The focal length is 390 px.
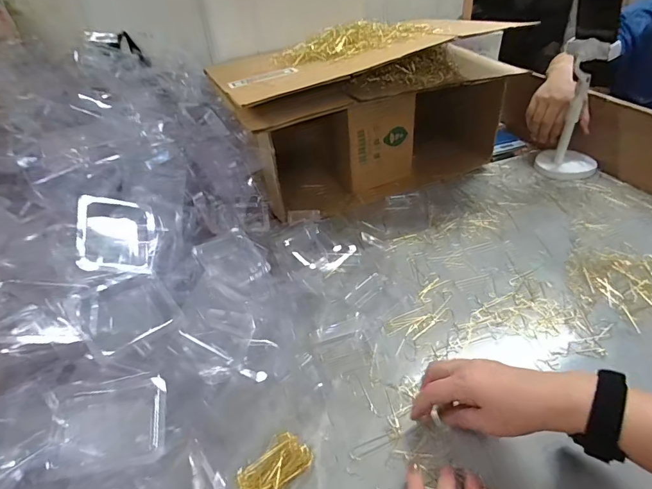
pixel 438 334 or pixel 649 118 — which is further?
pixel 649 118

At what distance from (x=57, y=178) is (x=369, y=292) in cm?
42.4

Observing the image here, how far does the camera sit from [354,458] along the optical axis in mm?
417

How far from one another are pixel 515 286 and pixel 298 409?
1.193 ft

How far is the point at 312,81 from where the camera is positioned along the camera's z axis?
1.946 feet

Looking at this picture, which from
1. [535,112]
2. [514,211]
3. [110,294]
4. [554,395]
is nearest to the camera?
[554,395]

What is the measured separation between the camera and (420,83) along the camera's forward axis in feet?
2.11

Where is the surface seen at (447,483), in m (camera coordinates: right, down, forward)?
(0.112, 0.218, 0.371)

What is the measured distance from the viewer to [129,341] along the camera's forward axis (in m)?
0.45

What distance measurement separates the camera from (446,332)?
0.53 metres

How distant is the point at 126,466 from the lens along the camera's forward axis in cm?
40.8

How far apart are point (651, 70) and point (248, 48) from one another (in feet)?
3.77

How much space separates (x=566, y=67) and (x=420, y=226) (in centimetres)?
49.7

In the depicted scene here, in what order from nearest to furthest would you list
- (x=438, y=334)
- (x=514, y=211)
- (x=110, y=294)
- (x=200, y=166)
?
(x=110, y=294), (x=438, y=334), (x=200, y=166), (x=514, y=211)

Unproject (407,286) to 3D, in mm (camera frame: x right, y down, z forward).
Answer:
(124, 63, 599)

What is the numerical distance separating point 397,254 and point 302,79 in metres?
0.32

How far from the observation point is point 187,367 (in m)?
0.47

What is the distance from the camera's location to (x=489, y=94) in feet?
2.62

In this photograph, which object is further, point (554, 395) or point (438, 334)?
point (438, 334)

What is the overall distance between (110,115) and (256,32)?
41.9 cm

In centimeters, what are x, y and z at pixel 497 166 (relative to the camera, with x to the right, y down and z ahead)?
(39.5, -18.0, 89.0)

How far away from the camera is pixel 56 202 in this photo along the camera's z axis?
0.47 m
